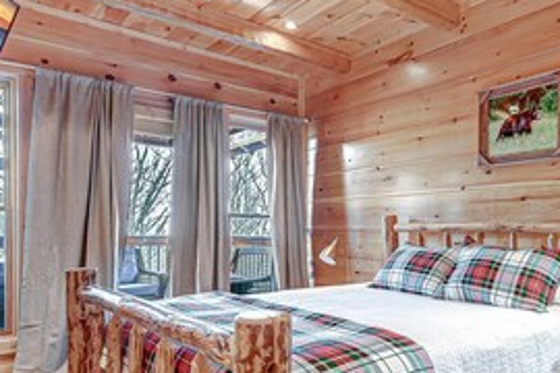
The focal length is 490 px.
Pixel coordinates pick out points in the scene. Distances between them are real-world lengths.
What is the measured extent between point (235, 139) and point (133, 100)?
107cm

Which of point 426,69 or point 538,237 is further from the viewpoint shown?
point 426,69

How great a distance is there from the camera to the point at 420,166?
349 centimetres

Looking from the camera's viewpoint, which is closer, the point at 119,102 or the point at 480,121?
the point at 480,121

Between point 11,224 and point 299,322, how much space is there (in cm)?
267

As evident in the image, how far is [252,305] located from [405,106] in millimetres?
2102

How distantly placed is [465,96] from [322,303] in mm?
1770

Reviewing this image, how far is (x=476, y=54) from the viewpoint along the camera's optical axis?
315cm

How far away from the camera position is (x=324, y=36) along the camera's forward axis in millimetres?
3926

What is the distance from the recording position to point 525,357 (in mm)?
1732

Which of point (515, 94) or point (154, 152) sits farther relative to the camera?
point (154, 152)

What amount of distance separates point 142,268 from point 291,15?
2332mm

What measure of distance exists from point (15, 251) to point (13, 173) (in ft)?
1.78

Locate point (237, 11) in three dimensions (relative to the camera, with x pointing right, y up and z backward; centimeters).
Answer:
(-24, 117, -363)

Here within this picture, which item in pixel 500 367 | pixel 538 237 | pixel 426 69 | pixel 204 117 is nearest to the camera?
pixel 500 367

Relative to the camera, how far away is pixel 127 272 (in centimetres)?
415

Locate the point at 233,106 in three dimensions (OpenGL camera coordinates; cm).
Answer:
(-34, 65, -443)

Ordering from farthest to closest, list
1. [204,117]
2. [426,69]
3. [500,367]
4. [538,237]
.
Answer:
1. [204,117]
2. [426,69]
3. [538,237]
4. [500,367]

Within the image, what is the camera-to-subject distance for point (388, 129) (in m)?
3.82

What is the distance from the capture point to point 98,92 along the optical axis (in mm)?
3905

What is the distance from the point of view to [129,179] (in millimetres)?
3910

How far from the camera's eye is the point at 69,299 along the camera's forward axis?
2323 mm

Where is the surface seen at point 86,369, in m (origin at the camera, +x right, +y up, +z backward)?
(-0.82, -0.82, -2.27)
